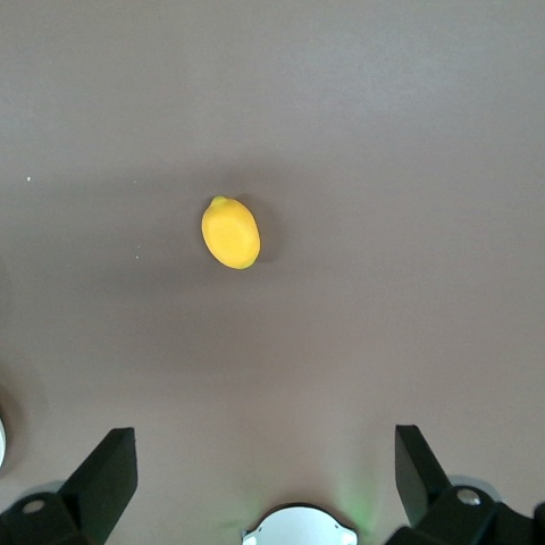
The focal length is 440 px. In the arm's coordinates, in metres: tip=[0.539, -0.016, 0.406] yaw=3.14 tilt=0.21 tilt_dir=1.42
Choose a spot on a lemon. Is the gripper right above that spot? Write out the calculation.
Lemon: at (229, 229)
Going straight down, the gripper lands at: (292, 217)
Offset right in the picture ≈ -0.071 m
Offset up in the picture ≈ -0.004 m
Picture right, in the arm's axes = (cos(yaw), sin(yaw)) = (cos(3.14), sin(3.14)) = (-1.000, 0.002)
Picture up, in the arm's axes = (-sin(yaw), cos(yaw)) = (-0.002, -1.000)
Move = offset right × picture right + offset up × picture up = -0.071 × (-1.000, 0.002) + (-0.004) × (-0.002, -1.000) = (0.071, 0.004) m
Target = tip + move = (0.539, -0.016) + (0.071, 0.004) = (0.610, -0.012) m
Length of the move = √(0.071² + 0.004²) = 0.071 m
Lined up (within 0.02 m)? 0.071 ≥ 0.02, so no
